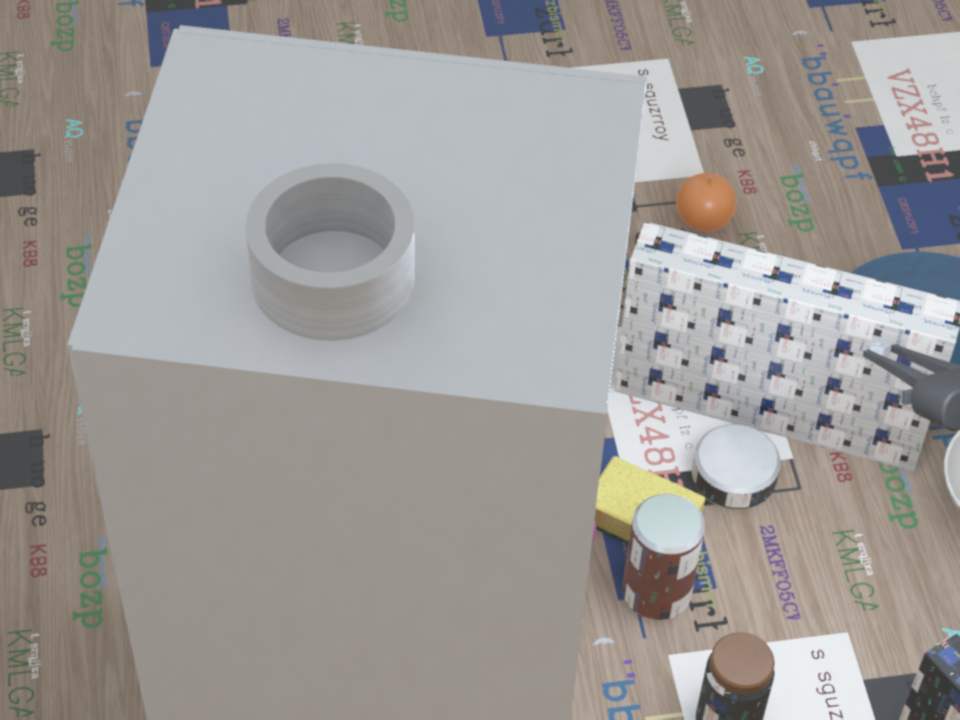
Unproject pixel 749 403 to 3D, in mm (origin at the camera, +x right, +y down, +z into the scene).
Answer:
(270, 44, 2040)

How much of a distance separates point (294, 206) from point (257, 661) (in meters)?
0.38

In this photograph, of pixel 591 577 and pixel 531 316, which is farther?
pixel 591 577

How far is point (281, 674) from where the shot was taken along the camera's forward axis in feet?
4.76

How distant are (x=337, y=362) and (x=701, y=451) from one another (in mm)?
878

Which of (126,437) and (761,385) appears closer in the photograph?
(126,437)

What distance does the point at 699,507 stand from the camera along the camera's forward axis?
1.96 m

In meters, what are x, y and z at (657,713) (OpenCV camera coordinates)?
(0.162, 0.323, 1.862)

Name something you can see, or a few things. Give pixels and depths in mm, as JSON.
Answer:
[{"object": "can", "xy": [736, 466], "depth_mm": 1996}, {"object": "box", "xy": [776, 343], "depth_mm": 1959}]

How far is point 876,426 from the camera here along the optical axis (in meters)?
2.00

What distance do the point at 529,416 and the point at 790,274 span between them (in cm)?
80.2

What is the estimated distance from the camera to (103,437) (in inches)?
49.32

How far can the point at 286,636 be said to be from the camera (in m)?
1.41

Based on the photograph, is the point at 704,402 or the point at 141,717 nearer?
the point at 141,717

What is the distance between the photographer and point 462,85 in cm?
133.5

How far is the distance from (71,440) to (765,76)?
36.35 inches

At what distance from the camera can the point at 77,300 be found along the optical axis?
2.15m

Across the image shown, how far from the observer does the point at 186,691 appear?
149.0 centimetres
